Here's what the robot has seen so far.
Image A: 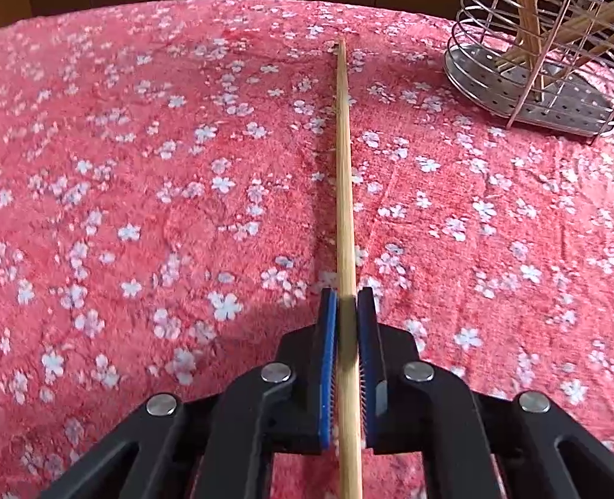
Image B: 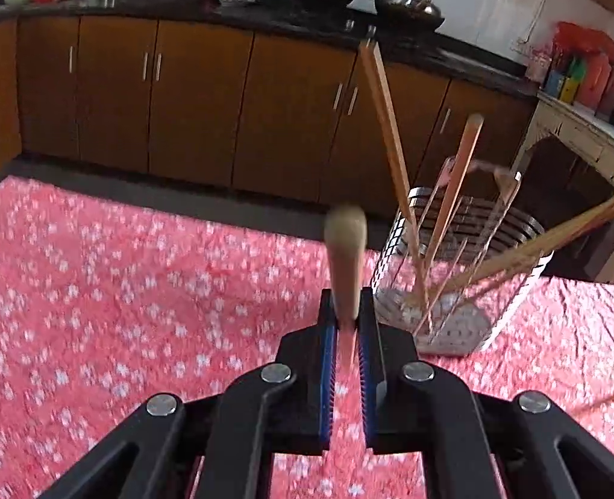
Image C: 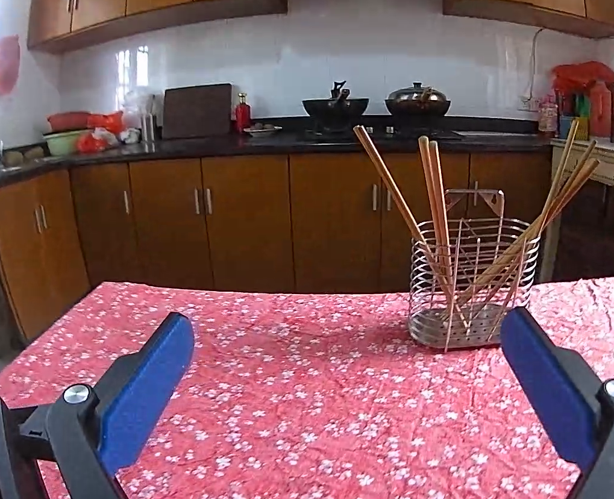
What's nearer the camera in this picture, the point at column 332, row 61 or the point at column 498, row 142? The point at column 498, row 142 is nearer the lens.
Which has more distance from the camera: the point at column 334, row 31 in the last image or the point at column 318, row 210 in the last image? The point at column 334, row 31 in the last image, it's more distant.
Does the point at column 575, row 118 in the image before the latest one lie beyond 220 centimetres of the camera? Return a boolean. False
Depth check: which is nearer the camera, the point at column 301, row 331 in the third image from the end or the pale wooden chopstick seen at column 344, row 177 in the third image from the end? The point at column 301, row 331 in the third image from the end is the nearer one.
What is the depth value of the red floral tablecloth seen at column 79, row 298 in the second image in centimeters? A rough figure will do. It's 30 centimetres away.
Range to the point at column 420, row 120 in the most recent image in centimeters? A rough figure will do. Looks like 160 centimetres.
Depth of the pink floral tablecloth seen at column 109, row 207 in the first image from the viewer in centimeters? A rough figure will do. 15 centimetres, roughly.
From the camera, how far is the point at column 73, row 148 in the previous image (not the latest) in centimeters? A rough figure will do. About 142 centimetres from the camera.
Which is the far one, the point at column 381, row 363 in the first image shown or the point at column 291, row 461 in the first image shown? I'd go with the point at column 291, row 461 in the first image shown.
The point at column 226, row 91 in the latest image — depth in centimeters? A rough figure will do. The camera is 189 centimetres from the point at column 226, row 91 in the latest image.
